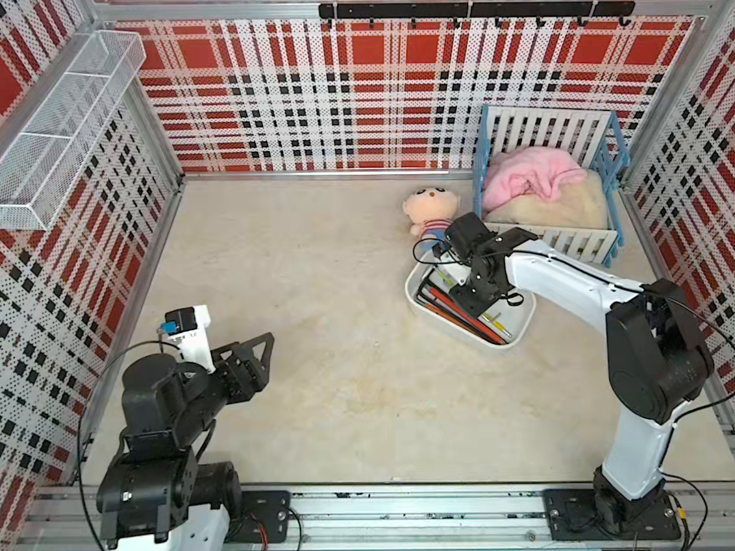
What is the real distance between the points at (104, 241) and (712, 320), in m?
1.253
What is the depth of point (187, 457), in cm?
51.5
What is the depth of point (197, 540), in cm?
60.2
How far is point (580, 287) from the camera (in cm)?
56.3
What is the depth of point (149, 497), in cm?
47.4
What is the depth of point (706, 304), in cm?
98.2
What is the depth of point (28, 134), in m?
0.710
